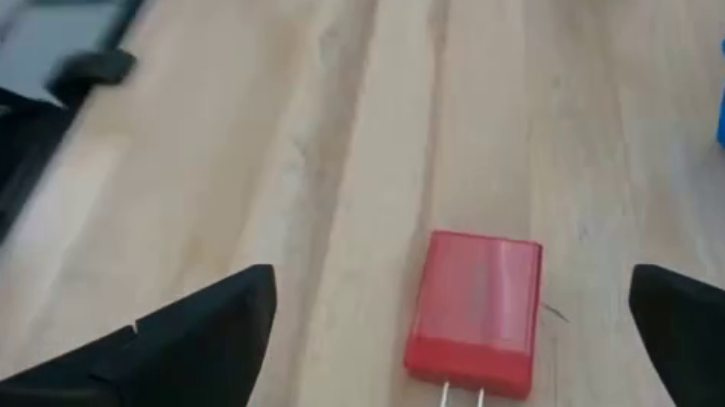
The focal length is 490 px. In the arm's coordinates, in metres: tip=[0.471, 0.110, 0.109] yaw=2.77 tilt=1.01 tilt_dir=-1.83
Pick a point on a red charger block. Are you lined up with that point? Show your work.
Red charger block: pixel (471, 333)
Spot straight below the gripper: (474, 377)
Error right in the picture ≈ 0.001 m
Error up in the picture ≈ 0.014 m
Picture right, in the arm's axes = (cos(yaw), sin(yaw)) = (cos(2.77), sin(2.77)) = (-0.932, 0.363)
Picture up, in the arm's axes = (-sin(yaw), cos(yaw)) = (-0.363, -0.932)
Move = error right · picture right + error up · picture up = 0.001 · (-0.932, 0.363) + 0.014 · (-0.363, -0.932) = (-0.006, -0.013) m
Target = tip + move = (0.471, 0.110) + (-0.006, -0.013) = (0.465, 0.097) m
Length of the move = √((-0.006)² + (-0.013)²) = 0.014 m
Lined up (within 0.02 m)? 0.014 < 0.02, so yes
